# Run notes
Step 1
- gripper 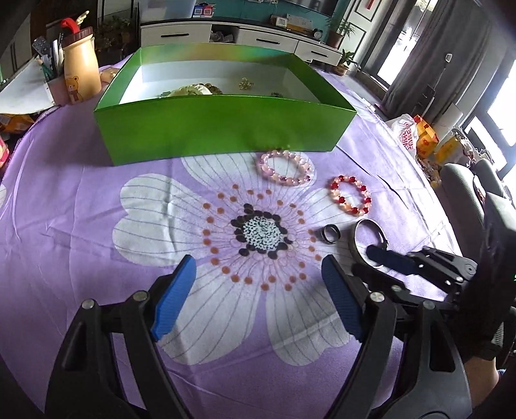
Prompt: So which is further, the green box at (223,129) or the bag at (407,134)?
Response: bag

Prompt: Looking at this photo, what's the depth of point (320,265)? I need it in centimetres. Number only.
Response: 16.7

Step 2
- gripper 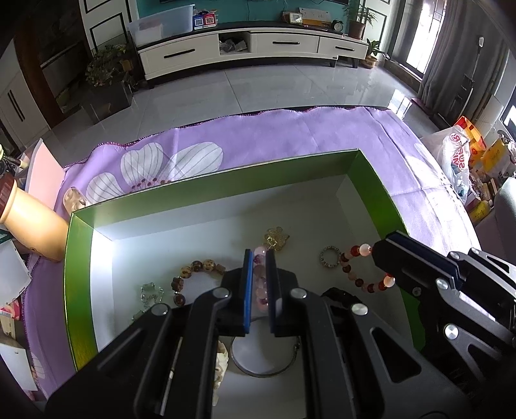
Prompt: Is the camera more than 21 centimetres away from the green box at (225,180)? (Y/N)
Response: N

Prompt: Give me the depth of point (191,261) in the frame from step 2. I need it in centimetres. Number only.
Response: 17.8

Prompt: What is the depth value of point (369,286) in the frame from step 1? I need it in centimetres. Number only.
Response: 13.6

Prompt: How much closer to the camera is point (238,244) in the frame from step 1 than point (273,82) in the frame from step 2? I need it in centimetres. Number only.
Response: 105.9

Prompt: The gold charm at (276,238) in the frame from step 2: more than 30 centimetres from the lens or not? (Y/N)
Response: N

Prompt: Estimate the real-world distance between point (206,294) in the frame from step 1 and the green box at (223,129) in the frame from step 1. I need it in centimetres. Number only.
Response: 14.5

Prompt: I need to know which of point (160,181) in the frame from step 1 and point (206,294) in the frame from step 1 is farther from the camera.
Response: point (160,181) in the frame from step 1

